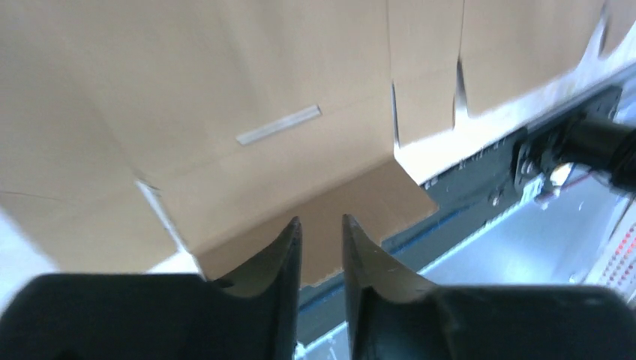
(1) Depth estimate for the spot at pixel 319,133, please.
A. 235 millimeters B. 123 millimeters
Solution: A
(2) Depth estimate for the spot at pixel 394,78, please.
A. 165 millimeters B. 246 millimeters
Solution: B
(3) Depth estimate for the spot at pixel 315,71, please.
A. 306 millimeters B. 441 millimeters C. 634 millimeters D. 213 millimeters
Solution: D
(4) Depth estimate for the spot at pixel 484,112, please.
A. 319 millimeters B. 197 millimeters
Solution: A
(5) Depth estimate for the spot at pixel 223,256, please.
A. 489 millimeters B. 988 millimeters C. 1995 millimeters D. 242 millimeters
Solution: D
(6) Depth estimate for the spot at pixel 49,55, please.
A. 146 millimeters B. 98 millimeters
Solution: A
